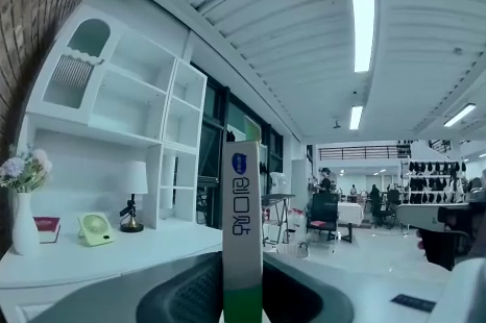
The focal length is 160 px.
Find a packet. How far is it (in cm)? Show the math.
Pixel: (242, 218)
Opposite edges: (222, 234), (262, 234)
Span in the image = 262 - 222 = 40 px
Actual span ~ 2.4 cm
Depth = focal length * actual span / span in the image = 160 * 2.4 / 40 = 9.6 cm
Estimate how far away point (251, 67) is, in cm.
222.9
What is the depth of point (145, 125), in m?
1.01
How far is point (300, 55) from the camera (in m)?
1.87
